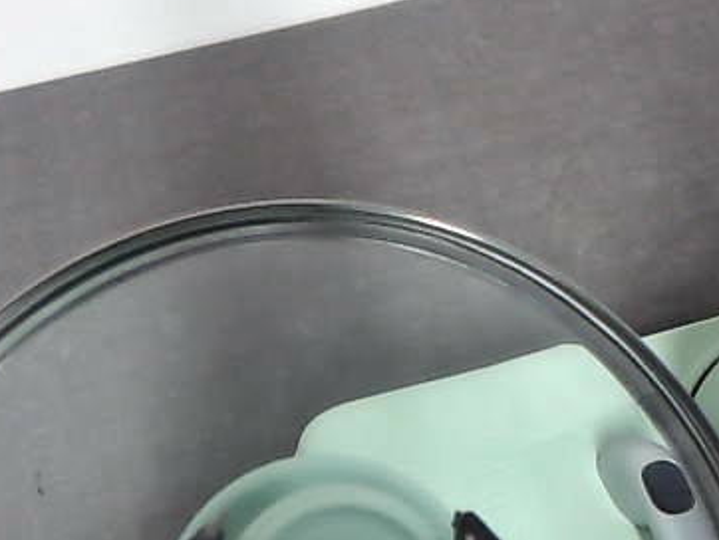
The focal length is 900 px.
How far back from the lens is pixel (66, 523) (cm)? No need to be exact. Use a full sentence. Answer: The camera is separated from pixel (66, 523) by 42 cm.
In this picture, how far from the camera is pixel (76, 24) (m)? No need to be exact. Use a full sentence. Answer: The range from the camera to pixel (76, 24) is 0.60 m.
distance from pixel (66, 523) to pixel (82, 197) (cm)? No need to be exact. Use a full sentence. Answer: The Euclidean distance from pixel (66, 523) to pixel (82, 197) measures 24 cm.
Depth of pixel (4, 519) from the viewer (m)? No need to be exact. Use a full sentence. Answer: Looking through the camera, pixel (4, 519) is about 0.42 m away.
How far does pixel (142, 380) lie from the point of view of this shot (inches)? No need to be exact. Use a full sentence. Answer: Measured from the camera, pixel (142, 380) is 19 in away.
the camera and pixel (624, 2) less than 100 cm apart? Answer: yes
